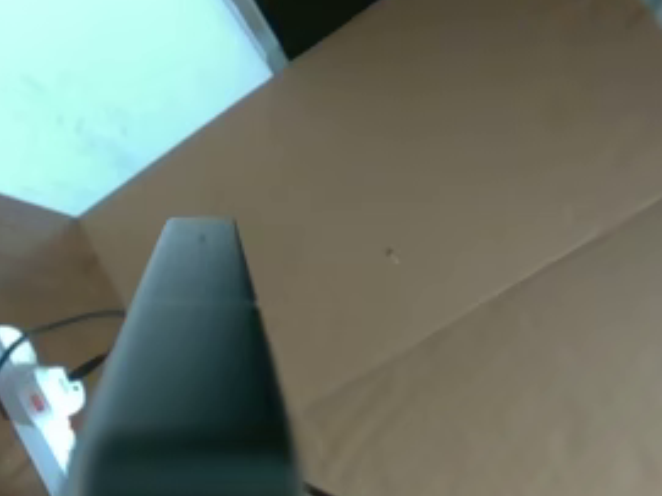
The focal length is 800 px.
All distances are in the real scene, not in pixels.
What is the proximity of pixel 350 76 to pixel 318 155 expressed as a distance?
0.11 m

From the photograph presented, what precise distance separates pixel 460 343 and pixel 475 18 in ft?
1.39

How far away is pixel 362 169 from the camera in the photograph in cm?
109.1

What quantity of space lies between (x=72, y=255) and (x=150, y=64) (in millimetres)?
307

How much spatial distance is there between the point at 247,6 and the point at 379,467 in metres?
0.59

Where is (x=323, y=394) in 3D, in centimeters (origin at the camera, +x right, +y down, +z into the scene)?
(-1.2, 19.6, 105.8)

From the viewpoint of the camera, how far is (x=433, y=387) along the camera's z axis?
1.04 meters

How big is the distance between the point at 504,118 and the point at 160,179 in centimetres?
47.4

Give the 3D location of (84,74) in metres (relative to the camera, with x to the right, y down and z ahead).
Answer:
(-0.264, -0.185, 0.834)

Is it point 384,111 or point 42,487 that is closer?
point 42,487

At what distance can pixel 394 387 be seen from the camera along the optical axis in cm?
104.7

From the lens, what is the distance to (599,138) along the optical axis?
3.467ft

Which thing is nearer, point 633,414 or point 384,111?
point 633,414

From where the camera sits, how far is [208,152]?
1131 millimetres

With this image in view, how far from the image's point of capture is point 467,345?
1042mm

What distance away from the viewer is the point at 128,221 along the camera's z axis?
114.1 cm

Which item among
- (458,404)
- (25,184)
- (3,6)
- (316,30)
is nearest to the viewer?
(3,6)

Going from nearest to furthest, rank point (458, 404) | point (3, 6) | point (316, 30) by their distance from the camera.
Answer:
1. point (3, 6)
2. point (458, 404)
3. point (316, 30)

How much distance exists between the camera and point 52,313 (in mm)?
897

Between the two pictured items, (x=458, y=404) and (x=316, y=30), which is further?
(x=316, y=30)

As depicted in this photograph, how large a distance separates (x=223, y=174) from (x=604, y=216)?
1.625 feet

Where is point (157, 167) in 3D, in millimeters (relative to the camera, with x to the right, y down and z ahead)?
(-253, -117, 1142)

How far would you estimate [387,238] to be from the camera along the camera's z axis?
1.07m
